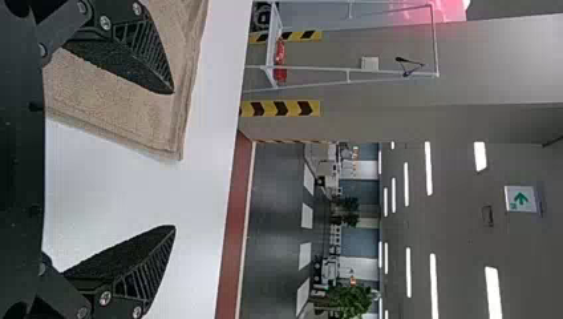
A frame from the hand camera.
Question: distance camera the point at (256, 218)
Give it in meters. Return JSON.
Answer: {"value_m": 3.39}

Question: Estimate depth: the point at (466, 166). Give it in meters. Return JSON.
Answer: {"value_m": 4.15}

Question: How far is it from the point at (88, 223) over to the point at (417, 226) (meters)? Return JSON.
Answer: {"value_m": 7.64}

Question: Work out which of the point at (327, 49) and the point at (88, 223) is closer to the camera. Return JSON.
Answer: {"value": "point at (88, 223)"}

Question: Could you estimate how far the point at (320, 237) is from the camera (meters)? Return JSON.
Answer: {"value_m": 10.05}

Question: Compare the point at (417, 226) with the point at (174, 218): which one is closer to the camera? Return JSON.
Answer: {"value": "point at (174, 218)"}

